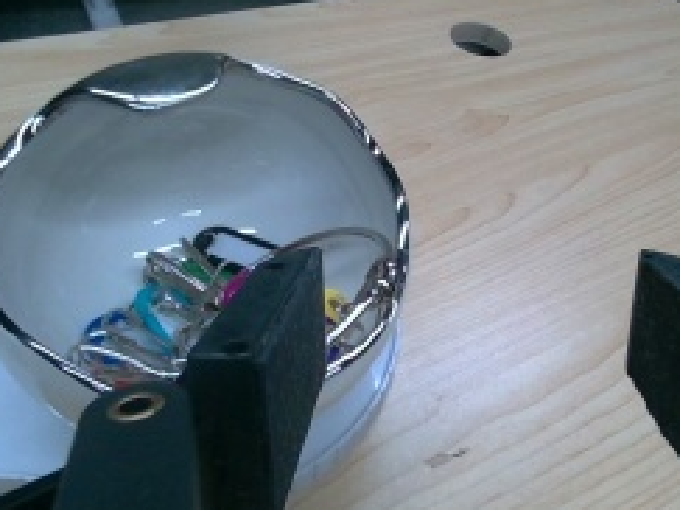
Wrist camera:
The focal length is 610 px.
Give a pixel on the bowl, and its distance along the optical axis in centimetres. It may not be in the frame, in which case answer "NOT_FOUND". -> (x=191, y=205), 26.1 centimeters
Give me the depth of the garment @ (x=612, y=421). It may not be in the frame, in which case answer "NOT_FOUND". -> NOT_FOUND
